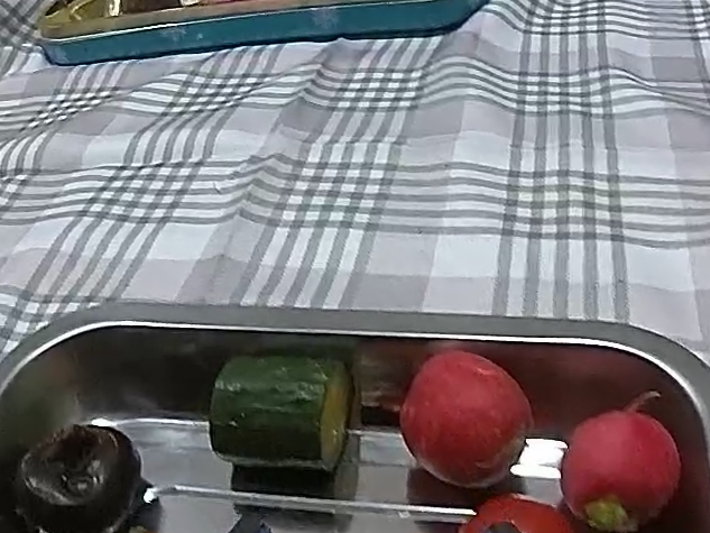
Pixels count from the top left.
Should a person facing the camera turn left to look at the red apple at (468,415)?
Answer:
yes
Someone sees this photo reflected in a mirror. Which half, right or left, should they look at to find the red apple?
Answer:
left
